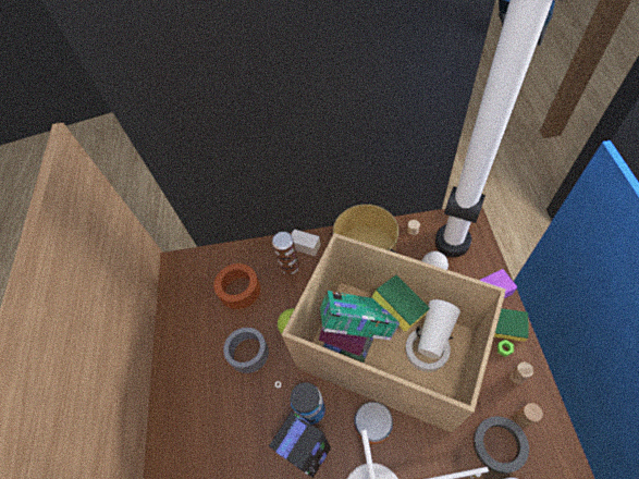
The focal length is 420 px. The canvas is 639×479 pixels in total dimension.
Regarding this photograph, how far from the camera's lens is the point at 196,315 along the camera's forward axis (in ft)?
3.651

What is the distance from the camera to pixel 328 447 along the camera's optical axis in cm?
86.1

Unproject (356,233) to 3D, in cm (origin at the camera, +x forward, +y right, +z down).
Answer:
(120.6, 10.7, -1.4)

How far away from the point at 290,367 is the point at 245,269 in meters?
0.283

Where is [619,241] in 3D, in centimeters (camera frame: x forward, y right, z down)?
(107.1, 78.3, 0.6)

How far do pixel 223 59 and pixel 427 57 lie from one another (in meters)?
0.512

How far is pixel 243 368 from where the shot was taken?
0.981 meters

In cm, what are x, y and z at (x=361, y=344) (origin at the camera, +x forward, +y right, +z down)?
(88.0, 9.1, 22.4)

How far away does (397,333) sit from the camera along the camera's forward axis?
40.52 inches

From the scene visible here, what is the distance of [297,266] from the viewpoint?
1.144m

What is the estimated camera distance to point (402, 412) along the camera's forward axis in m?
0.927

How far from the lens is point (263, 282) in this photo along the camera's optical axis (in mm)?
1149

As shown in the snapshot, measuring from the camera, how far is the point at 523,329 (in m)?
0.982

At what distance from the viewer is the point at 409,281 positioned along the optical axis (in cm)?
96.1
